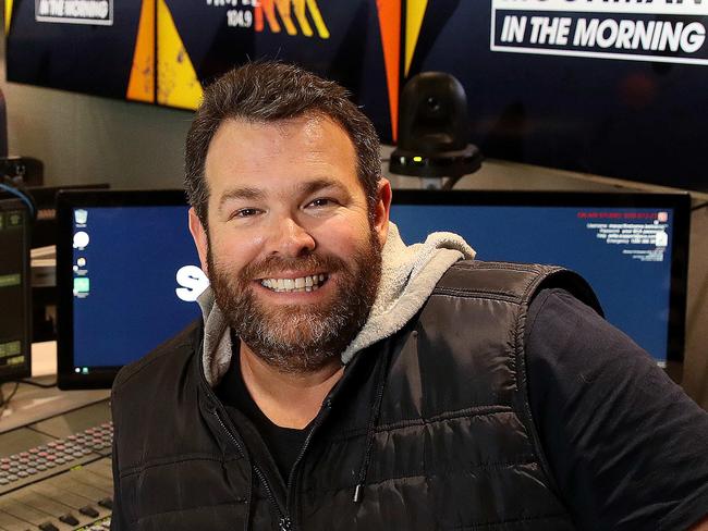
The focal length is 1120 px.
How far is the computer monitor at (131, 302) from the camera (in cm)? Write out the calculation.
Endpoints: (107, 190), (107, 388)
Physical size ≈ 39.4 cm
Size in the image = 388 - 190 = 198 px
Depth = focal length · physical size / size in the image = 1120 · 39.4 / 198 = 222.9 cm
